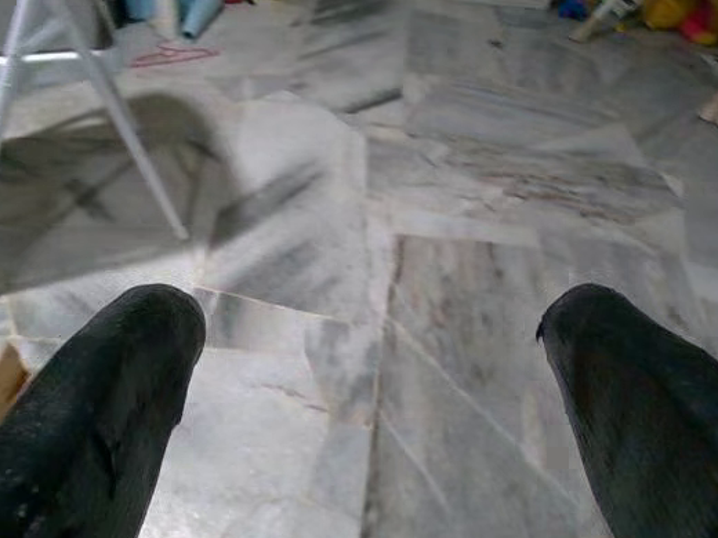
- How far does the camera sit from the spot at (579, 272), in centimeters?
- Approx. 112.2 cm.
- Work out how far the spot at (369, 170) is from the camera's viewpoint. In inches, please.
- Approx. 49.8 in.
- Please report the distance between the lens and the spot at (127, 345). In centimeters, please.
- Approx. 7.3 cm.
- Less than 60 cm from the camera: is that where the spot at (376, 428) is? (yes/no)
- No.
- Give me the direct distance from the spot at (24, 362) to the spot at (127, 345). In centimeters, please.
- Approx. 91.5 cm.
